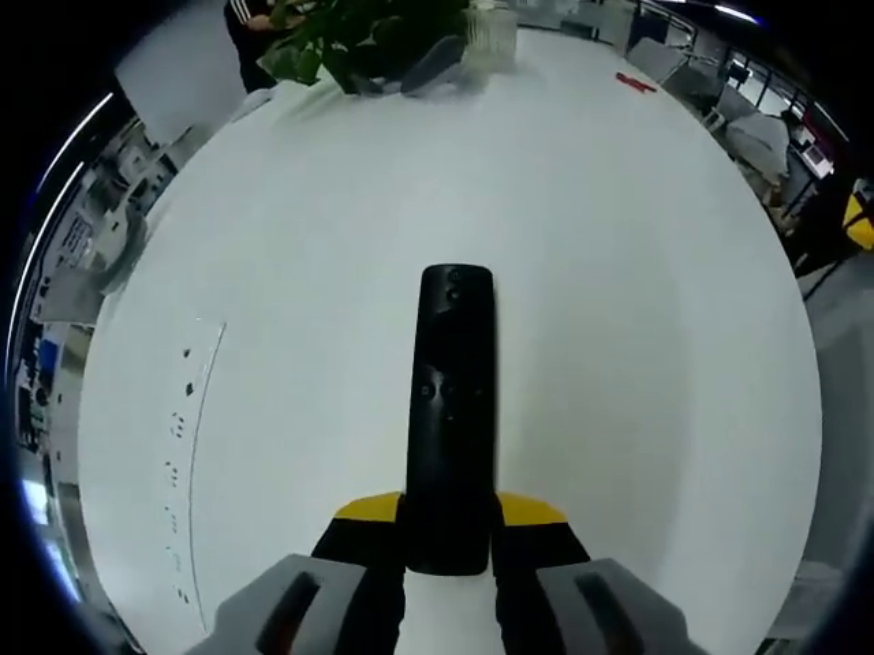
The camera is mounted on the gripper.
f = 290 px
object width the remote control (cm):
3.7
